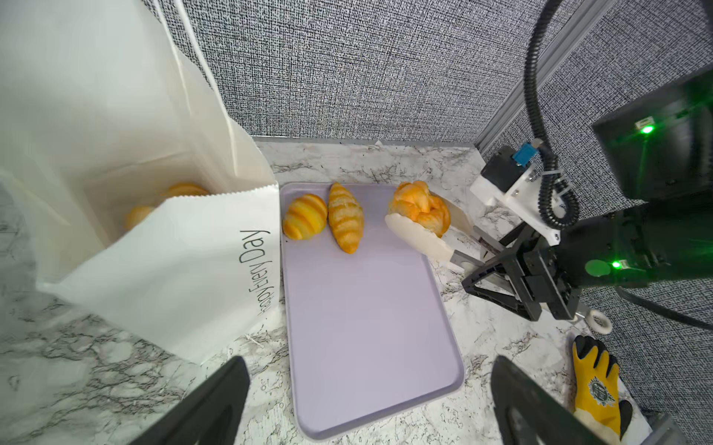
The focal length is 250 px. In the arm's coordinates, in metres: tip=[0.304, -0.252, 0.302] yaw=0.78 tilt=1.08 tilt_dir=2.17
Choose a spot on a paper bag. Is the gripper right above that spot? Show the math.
Paper bag: at (173, 262)
Where the gripper would land: (294, 396)
Error right in the picture: about -0.100 m
Error up in the picture: about 0.058 m
Picture right, in the arm's axes = (cos(yaw), sin(yaw)) = (cos(0.78), sin(0.78)) = (0.711, 0.703)
Picture up, in the arm's axes = (-sin(yaw), cos(yaw)) = (-0.703, 0.711)
Move = error right * picture right + error up * picture up = -0.100 * (0.711, 0.703) + 0.058 * (-0.703, 0.711) = (-0.112, -0.029) m
New position = tip + move = (0.304, -0.252) + (-0.112, -0.029) = (0.192, -0.281) m
Length of the move = sqrt((-0.112)^2 + (-0.029)^2) = 0.116 m
Lined up (within 0.02 m)? 0.116 >= 0.02, so no
